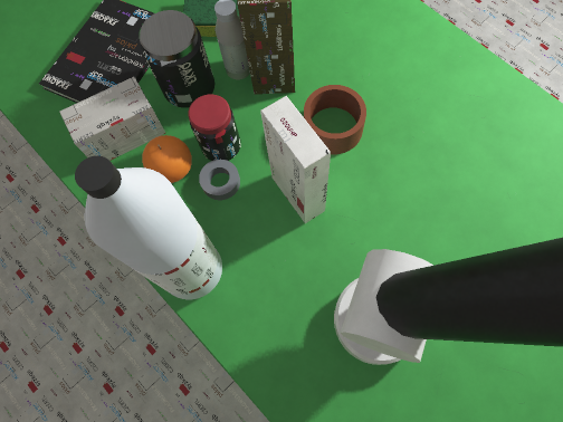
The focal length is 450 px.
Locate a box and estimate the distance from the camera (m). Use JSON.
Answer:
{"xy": [267, 25], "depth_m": 0.606}

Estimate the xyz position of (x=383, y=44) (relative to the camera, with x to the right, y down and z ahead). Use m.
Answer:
(0.174, -0.283, 0.770)

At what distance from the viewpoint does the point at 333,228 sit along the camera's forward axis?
657 mm

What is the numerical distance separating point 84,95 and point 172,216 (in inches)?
17.13

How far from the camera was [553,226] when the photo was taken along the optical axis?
640mm

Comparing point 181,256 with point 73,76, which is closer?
point 181,256

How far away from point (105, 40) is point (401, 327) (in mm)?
677

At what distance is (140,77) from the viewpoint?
766 millimetres

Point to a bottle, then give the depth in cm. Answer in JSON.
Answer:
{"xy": [148, 227], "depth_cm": 40.4}

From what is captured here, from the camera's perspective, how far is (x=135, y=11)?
0.81m

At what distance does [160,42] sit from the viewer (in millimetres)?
635

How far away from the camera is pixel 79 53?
77.9cm

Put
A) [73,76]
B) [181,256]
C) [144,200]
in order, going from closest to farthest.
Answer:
[144,200] → [181,256] → [73,76]

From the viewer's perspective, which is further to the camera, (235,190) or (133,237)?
(235,190)

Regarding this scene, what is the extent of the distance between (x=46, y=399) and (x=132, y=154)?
989mm

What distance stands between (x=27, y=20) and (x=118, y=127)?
1.131 ft

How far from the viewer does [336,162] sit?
2.281 ft

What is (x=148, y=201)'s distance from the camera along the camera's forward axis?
1.306ft

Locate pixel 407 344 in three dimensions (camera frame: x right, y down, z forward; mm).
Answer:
(124, 132, 438)

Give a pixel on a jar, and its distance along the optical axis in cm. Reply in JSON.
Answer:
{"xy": [177, 57], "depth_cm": 63.5}
